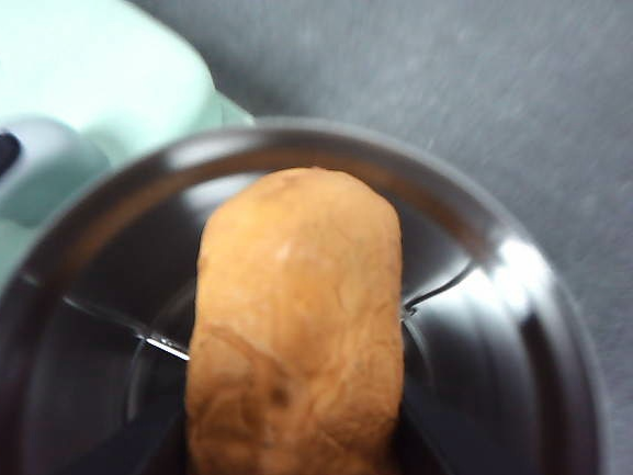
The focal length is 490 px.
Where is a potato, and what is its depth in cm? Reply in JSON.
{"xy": [298, 351], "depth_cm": 8.0}
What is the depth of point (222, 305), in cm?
8.6
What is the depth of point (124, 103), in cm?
19.5
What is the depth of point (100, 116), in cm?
19.3
